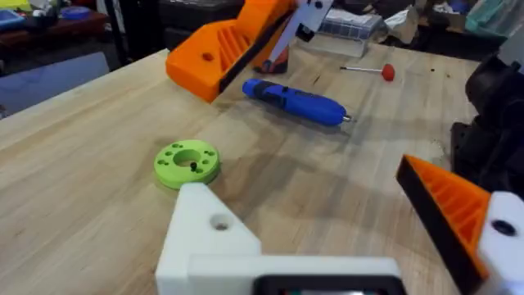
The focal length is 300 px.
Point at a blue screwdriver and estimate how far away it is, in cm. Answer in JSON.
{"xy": [308, 106], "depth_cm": 51.5}
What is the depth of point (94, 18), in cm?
140.3
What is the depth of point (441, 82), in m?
0.689
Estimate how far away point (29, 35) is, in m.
1.197
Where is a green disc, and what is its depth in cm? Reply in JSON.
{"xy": [186, 160], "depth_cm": 43.5}
